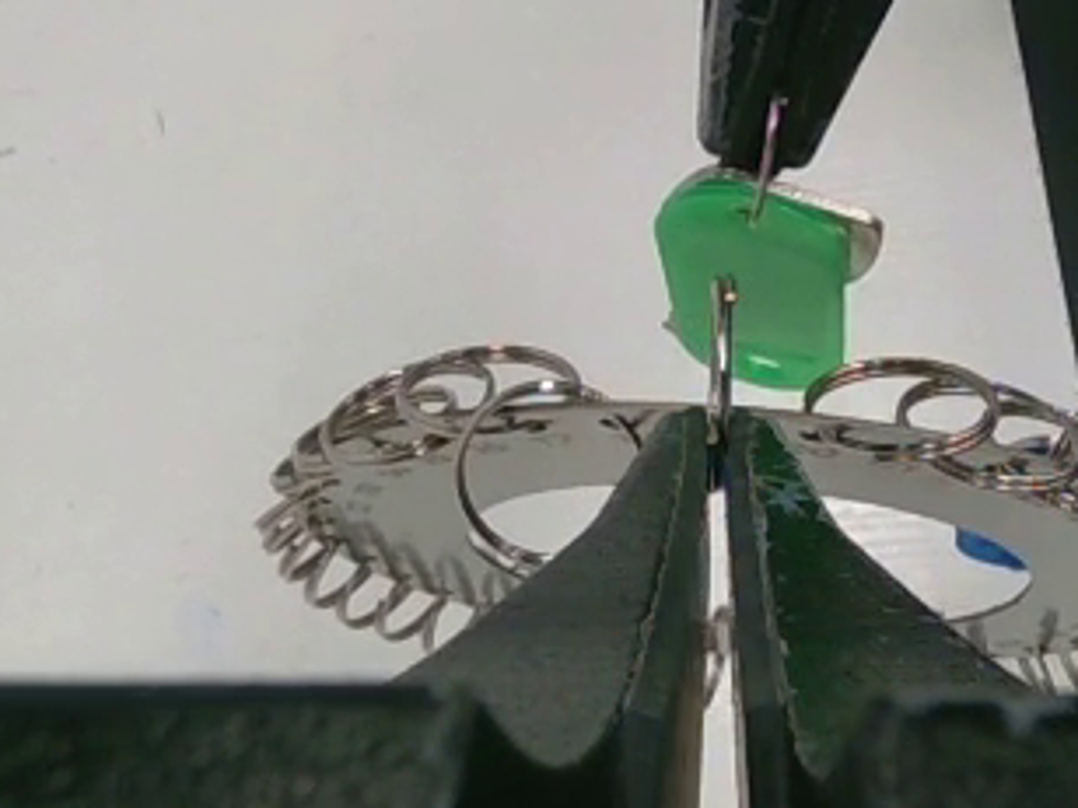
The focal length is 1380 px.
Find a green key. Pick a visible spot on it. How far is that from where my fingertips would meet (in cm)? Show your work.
Where the fingertips would meet: at (716, 446), depth ≈ 14.9 cm
Green key: at (789, 250), depth ≈ 16.3 cm
Ahead = object depth − fingertip depth = 16.3 − 14.9 = 1.4 cm
Right of the fingertips ≈ 0.8 cm
Down from the fingertips ≈ -2.2 cm
Distance = √(ahead² + right² + down²) = √(1.4² + 0.8² + (-2.2)²) = 2.7 cm
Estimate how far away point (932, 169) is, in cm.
51.5
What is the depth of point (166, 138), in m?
0.552
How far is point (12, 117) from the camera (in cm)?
56.5
